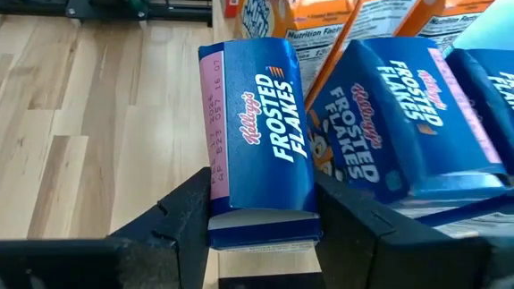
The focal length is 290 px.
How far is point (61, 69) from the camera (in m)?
0.428
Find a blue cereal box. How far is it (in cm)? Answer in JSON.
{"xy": [265, 218], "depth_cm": 8.4}
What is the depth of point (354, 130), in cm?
13.3
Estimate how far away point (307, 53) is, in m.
0.170
